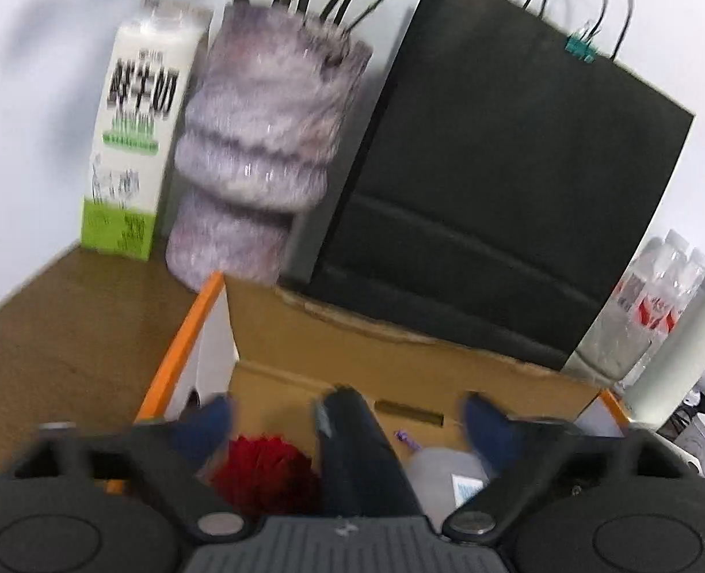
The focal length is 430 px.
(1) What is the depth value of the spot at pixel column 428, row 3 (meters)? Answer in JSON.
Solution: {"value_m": 0.269}
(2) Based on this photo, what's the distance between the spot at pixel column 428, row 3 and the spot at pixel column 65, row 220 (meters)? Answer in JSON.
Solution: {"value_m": 0.466}
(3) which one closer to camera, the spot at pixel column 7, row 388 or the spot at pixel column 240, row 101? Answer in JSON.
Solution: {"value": "spot at pixel column 7, row 388"}
